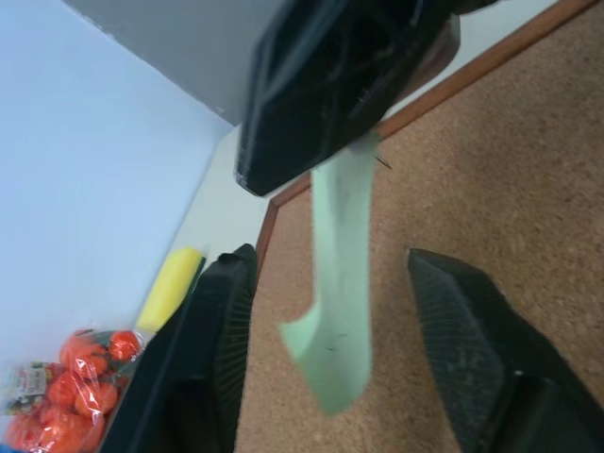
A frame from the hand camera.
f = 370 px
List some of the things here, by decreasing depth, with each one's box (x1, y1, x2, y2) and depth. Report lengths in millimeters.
yellow cylindrical object: [137, 248, 202, 332], 436 mm
bag of red tomatoes: [3, 329, 143, 453], 405 mm
cork board: [238, 3, 604, 453], 153 mm

